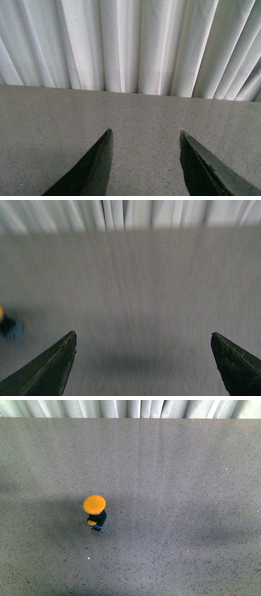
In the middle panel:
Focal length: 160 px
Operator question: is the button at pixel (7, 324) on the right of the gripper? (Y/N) N
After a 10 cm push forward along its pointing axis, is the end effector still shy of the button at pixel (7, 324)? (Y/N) Y
